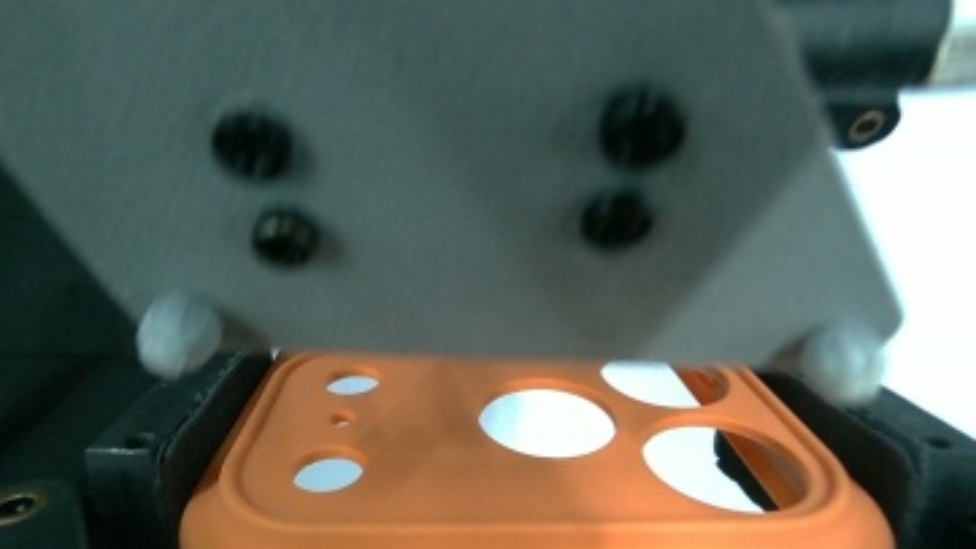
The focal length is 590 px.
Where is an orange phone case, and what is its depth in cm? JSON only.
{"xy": [488, 547], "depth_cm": 6.2}
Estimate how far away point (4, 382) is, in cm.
23.6
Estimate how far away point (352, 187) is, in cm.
3.6
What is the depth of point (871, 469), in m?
0.07
